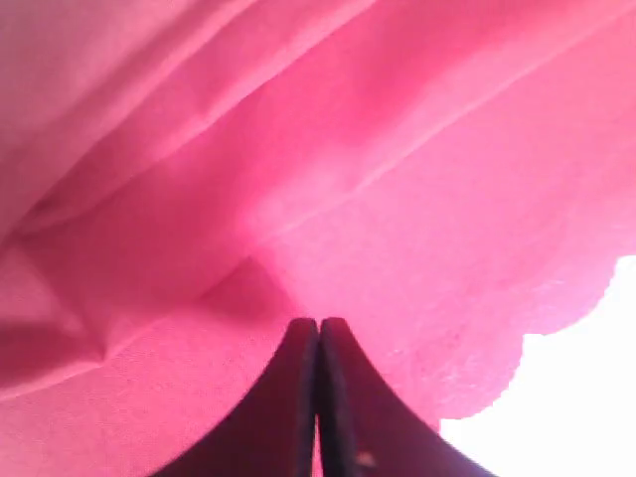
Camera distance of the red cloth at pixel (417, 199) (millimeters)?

Approximately 142 mm.

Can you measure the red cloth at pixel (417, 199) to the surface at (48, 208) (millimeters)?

Approximately 99 mm.

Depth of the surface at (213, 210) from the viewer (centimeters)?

Approximately 13.2 cm.

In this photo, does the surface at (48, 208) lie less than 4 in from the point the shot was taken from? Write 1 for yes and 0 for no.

0

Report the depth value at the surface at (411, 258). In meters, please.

Approximately 0.144 m.

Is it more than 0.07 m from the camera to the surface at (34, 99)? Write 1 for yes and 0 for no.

1

